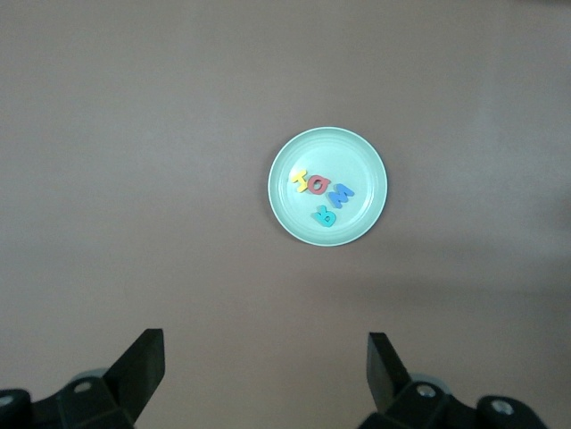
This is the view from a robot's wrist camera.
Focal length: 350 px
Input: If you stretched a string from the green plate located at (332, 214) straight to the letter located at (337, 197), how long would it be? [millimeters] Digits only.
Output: 31
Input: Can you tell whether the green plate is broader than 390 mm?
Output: no
